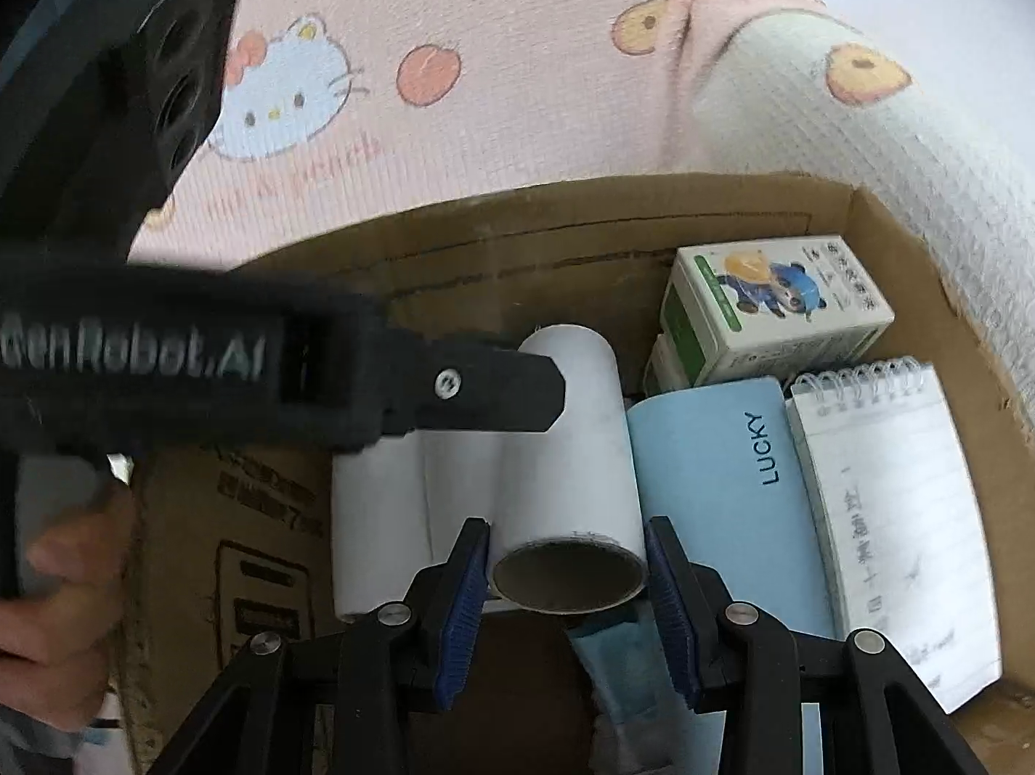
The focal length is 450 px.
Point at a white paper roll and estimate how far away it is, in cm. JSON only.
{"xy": [566, 522], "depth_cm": 10.0}
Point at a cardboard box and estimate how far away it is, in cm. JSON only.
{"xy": [586, 250], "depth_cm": 17.6}
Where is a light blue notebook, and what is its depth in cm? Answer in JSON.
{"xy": [751, 519], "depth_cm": 13.4}
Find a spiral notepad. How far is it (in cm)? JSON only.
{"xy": [885, 470], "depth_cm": 12.5}
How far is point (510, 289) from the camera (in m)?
0.183
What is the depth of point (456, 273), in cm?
17.2
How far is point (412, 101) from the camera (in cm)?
34.1
